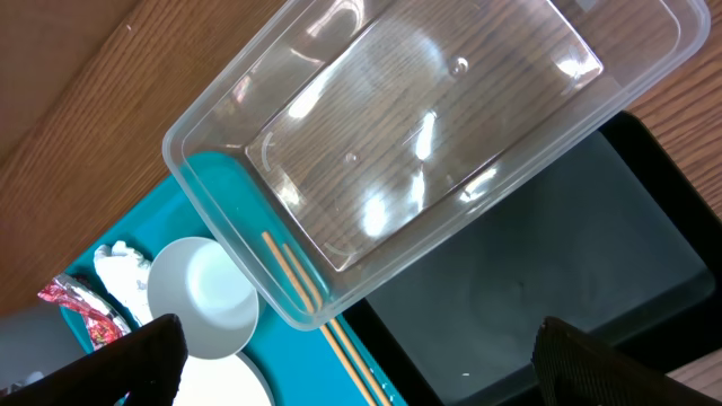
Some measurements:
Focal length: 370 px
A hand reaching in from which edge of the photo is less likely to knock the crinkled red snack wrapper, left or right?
right
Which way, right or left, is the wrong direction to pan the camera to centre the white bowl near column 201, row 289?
right
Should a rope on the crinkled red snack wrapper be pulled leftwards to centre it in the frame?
no
